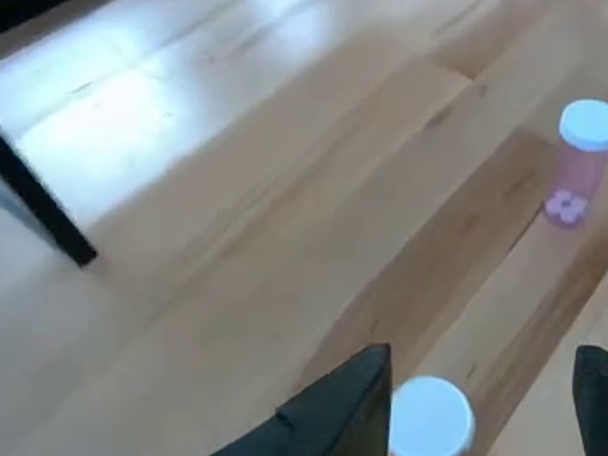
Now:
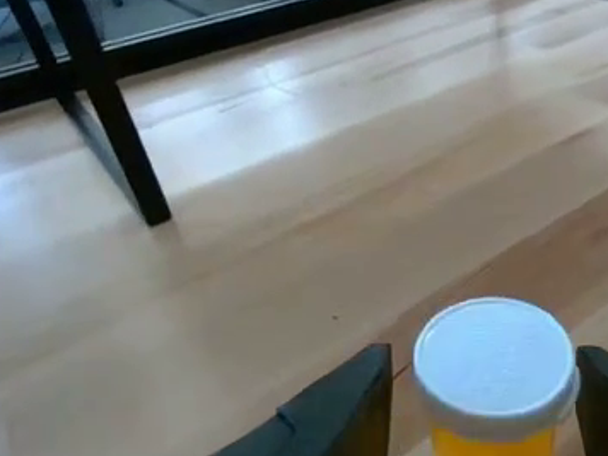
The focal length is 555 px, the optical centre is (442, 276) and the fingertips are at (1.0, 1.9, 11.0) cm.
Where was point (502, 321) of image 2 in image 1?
[421, 396]
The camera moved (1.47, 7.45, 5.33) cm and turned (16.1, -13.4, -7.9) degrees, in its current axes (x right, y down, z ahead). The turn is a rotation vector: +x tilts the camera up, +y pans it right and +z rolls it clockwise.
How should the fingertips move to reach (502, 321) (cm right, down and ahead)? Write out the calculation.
Match in image 1: (421, 396)
Lens distortion: small
Without the rotation = (421, 396) rotated by (-16.1, 13.4, 7.9) degrees = (527, 583)
Shift in y = 583 - 321 = 262 px
Pixels from centre = 583 - 276 = 307 px
Depth = (focal length * move down - pixels from centre * move ahead) / shift = (555 * 7.45 - 307 * 5.33) / 262 = (4134.75 - 1636.31) / 262 = 2498.44 / 262 = 9.5 cm
Right of the camera = (x - centre x) * depth / focal length = (502 - 442) * 9.5 / 555 = 1.0 cm
Down from the camera = (y - centre y) * depth / focal length = (321 - 276) * 9.5 / 555 = 0.8 cm
Offset = (right, down, depth) - fingertips = (1.0, 0.8, 9.5) - (1.0, 1.9, 11.0) = (0.0, -1.1, -1.5) cm
Between the fingers? maybe
